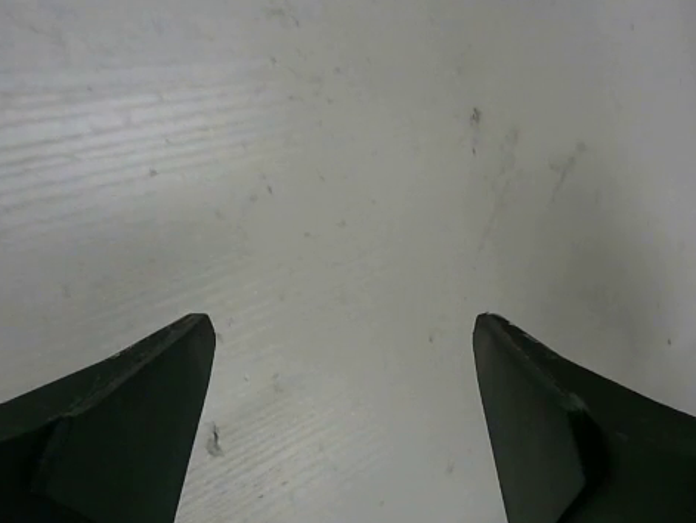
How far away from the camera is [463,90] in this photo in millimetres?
289

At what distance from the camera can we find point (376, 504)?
239 millimetres

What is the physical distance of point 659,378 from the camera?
1.307 ft

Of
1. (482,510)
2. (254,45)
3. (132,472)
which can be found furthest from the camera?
(482,510)

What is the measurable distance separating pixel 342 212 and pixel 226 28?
82 mm

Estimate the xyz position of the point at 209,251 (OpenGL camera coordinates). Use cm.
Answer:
(-4.8, 0.3, -20.2)

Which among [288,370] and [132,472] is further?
[288,370]

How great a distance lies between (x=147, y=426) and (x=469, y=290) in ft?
0.659

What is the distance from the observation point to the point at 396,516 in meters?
0.246

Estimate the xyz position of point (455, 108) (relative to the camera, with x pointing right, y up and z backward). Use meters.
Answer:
(0.053, 0.076, -0.284)

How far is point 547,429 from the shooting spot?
93mm

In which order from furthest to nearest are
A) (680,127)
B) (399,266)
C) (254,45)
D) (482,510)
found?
(680,127), (482,510), (399,266), (254,45)

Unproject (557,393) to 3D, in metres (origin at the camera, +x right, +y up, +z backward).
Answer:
(0.033, -0.021, -0.090)

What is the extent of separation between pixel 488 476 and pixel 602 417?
0.223 m

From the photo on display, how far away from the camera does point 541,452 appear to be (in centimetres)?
9.6

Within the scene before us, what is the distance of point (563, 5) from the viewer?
35.1 cm

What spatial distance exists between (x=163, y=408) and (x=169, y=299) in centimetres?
8.2

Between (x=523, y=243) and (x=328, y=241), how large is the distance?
0.129 metres

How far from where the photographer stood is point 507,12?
31.6 cm

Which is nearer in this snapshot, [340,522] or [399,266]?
[340,522]

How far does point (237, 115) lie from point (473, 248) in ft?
0.444

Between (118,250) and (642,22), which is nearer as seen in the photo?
(118,250)

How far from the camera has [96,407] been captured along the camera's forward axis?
8.8 centimetres
